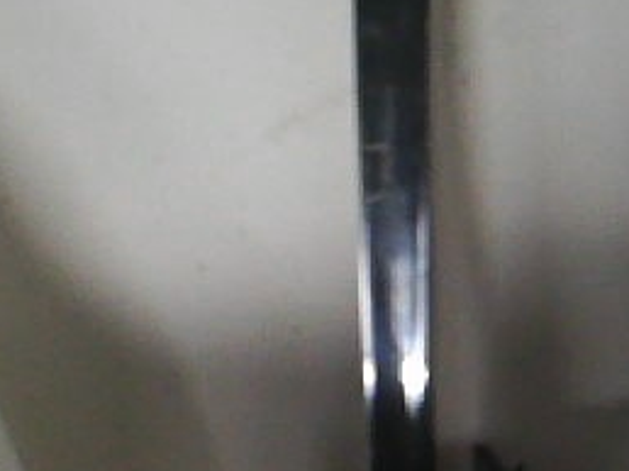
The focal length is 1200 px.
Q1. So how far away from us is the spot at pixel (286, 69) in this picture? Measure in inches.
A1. 4.8 inches.

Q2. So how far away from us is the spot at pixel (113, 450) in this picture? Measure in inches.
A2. 5.3 inches.

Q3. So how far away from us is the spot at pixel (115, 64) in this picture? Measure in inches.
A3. 5.0 inches.

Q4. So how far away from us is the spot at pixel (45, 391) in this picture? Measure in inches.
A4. 5.3 inches.

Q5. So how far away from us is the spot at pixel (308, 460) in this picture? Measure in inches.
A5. 5.1 inches.

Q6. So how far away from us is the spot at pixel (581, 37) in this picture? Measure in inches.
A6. 4.5 inches.

